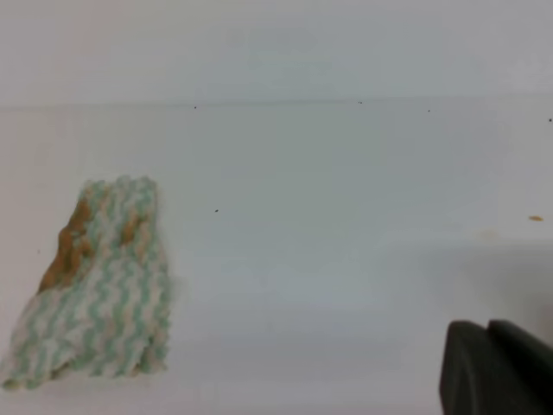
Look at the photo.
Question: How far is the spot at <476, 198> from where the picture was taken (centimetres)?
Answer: 46 centimetres

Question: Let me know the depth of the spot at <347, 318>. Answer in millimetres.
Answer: 346 millimetres

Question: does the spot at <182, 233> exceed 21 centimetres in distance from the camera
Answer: yes

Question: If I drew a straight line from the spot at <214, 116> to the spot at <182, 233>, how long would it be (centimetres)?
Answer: 21 centimetres

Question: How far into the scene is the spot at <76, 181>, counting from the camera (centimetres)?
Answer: 48 centimetres

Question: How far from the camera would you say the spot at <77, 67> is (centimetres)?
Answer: 59 centimetres

